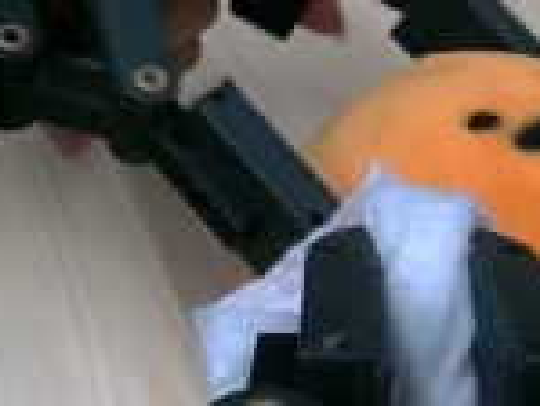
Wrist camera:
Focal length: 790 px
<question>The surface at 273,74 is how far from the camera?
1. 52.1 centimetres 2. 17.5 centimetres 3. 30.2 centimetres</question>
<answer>3</answer>
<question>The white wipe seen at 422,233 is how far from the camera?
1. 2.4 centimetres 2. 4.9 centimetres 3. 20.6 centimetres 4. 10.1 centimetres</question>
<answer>4</answer>
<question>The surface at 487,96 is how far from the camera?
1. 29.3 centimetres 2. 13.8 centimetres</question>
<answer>2</answer>
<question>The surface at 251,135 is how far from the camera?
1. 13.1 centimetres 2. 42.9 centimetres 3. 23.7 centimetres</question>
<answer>1</answer>
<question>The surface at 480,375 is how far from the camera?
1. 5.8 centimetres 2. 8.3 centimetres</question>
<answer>2</answer>
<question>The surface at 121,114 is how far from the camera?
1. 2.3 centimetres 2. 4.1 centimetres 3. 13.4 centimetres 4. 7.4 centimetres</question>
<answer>3</answer>
